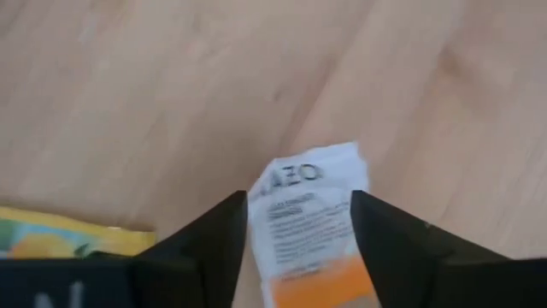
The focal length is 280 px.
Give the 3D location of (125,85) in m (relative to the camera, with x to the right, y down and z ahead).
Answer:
(-0.067, -0.032, 0.122)

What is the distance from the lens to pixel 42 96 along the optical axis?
116 millimetres

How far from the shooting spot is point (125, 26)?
12.1 centimetres

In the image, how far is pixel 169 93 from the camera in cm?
12.6

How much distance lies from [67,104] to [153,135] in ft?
0.122

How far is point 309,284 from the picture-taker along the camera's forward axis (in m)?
0.138

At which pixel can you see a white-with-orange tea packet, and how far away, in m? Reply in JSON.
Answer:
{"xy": [312, 223], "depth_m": 0.137}

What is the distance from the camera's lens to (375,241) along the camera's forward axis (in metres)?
0.085

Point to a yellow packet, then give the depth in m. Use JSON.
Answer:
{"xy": [51, 241], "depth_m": 0.117}

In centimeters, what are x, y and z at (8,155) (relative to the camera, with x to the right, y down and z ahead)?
(-11.2, -0.1, 11.5)

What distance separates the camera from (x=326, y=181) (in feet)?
0.450

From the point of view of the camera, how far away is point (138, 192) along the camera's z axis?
125mm

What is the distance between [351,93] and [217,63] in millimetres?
68

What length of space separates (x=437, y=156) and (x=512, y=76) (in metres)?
0.067

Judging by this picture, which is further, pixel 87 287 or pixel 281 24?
pixel 281 24

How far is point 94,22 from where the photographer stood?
118 millimetres

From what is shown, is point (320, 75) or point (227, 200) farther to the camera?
point (320, 75)

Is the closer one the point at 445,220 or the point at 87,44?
the point at 87,44

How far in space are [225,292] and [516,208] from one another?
18.3cm
